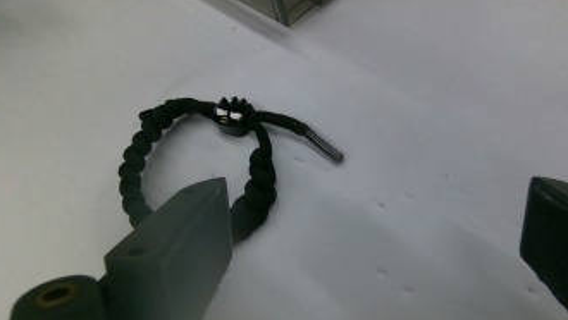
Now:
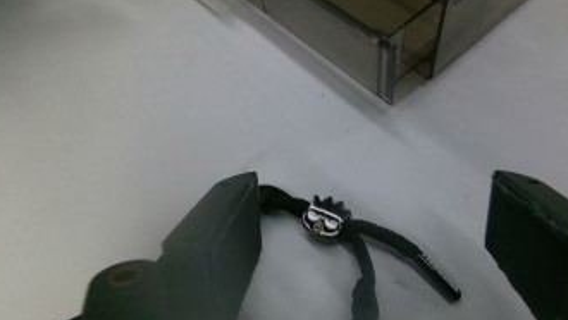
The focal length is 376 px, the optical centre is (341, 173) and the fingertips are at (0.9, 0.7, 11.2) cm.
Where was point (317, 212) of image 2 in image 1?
[224, 109]
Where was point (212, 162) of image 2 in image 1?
[138, 89]
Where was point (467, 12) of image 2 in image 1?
out of view
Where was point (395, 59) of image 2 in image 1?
out of view
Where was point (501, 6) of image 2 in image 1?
out of view
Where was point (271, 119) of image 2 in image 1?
[189, 52]
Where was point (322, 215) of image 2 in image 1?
[228, 111]
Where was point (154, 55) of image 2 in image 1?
[88, 15]
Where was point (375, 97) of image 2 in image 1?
[278, 25]
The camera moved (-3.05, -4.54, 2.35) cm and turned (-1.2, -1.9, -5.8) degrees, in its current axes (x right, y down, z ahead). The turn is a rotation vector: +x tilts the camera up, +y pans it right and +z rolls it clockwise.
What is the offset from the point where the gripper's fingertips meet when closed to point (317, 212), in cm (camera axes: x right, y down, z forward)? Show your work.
In image 1: (224, 109)
Lens distortion: small
Without the rotation = (224, 109) rotated by (1.2, 1.9, 5.8) degrees = (244, 91)
Disparity in y = 91 − 212 = -121 px
Pixels from centre = 91 − 173 = -82 px
Depth = (focal length × move down − pixels from centre × move ahead) ÷ disparity = (376 × (-4.54) − (-82) × 2.35) ÷ (-121) = (-1707.04 − (-192.7)) ÷ (-121) = -1514.34 ÷ (-121) = 12.5 cm
Right of the camera = (x − centre x) × depth ÷ focal length = (317 − 341) × 12.5 ÷ 376 = -0.8 cm
Down from the camera = (y − centre y) × depth ÷ focal length = (212 − 173) × 12.5 ÷ 376 = 1.3 cm
Offset = (right, down, depth) − fingertips = (-0.8, 1.3, 12.5) − (0.9, 0.7, 11.2) = (-1.7, 0.6, 1.3) cm
Between the fingers? maybe
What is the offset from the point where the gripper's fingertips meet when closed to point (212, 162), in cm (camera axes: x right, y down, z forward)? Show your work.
In image 1: (138, 89)
Lens distortion: small
Without the rotation = (138, 89) rotated by (1.2, 1.9, 5.8) degrees = (163, 63)
Disparity in y = 63 − 162 = -99 px
Pixels from centre = 63 − 173 = -110 px
Depth = (focal length × move down − pixels from centre × move ahead) ÷ disparity = (376 × (-4.54) − (-110) × 2.35) ÷ (-99) = (-1707.04 − (-258.5)) ÷ (-99) = -1448.54 ÷ (-99) = 14.6 cm
Right of the camera = (x − centre x) × depth ÷ focal length = (212 − 341) × 14.6 ÷ 376 = -5.0 cm
Down from the camera = (y − centre y) × depth ÷ focal length = (162 − 173) × 14.6 ÷ 376 = -0.4 cm
Offset = (right, down, depth) − fingertips = (-5.0, -0.4, 14.6) − (0.9, 0.7, 11.2) = (-5.9, -1.1, 3.4) cm
Between the fingers? no
